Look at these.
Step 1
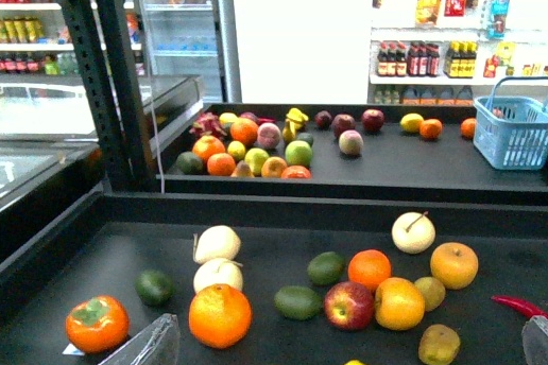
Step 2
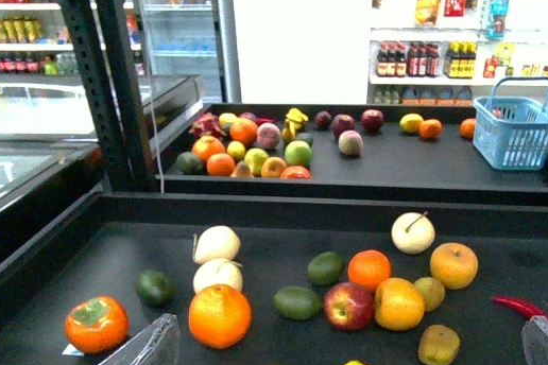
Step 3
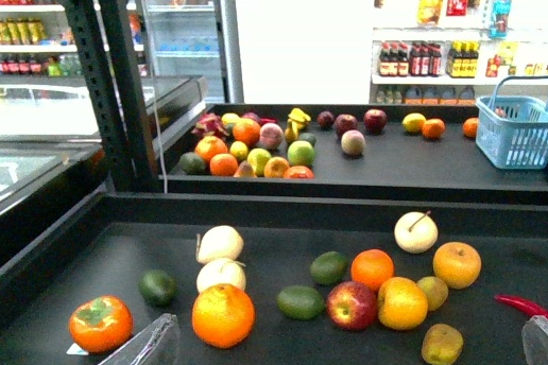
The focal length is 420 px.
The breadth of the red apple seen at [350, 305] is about 80 mm.
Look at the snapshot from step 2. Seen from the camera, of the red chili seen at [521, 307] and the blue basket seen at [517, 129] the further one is the blue basket.
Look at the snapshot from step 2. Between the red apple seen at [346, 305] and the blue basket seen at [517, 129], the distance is 889 mm.
